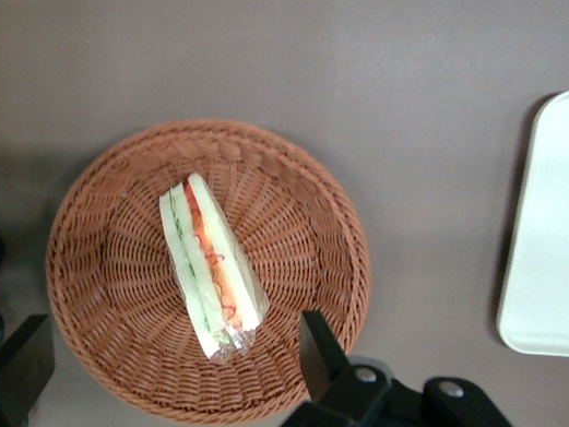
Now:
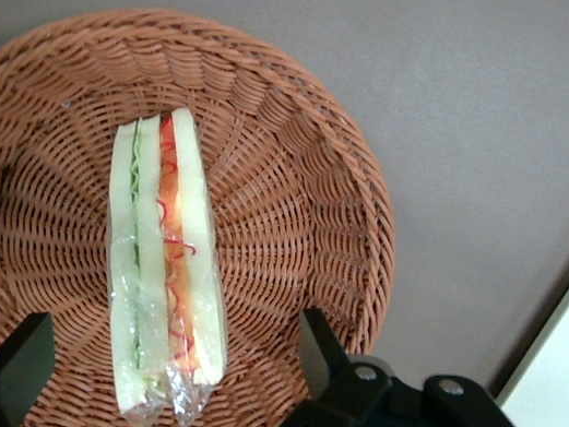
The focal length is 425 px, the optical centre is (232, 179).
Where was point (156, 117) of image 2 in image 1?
[180, 183]
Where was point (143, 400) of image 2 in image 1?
[218, 348]
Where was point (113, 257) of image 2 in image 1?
[178, 275]
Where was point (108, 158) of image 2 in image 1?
[159, 219]
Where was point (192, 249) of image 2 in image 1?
[222, 256]
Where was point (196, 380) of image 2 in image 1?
[244, 329]
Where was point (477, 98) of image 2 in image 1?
[389, 95]
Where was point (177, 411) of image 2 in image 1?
[238, 347]
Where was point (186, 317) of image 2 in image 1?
[228, 295]
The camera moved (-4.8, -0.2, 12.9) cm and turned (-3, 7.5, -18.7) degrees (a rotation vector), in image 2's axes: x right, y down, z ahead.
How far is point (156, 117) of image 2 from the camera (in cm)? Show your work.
Same point in image 1: (180, 183)
Lens distortion: small
Without the rotation = (180, 183) rotated by (3, -7.5, 18.7) degrees = (128, 134)
Parallax in x = 128 - 156 = -28 px
Pixels from centre = 128 - 232 = -104 px
Depth = (focal length * move right - pixels from centre * move ahead) / parallax = (425 * (-4.8) - (-104) * 12.9) / (-28) = (-2040 - (-1341.6)) / (-28) = -698.4 / (-28) = 24.9 cm
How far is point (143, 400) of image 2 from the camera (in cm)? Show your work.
Same point in image 1: (218, 348)
Lens distortion: small
Without the rotation = (218, 348) rotated by (3, -7.5, 18.7) degrees = (113, 304)
Parallax in y = 304 - 400 = -96 px
Pixels from centre = 304 - 179 = 125 px
Depth = (focal length * move down - pixels from centre * move ahead) / parallax = (425 * (-0.2) - 125 * 12.9) / (-96) = (-85 - 1612.5) / (-96) = -1697.5 / (-96) = 17.7 cm
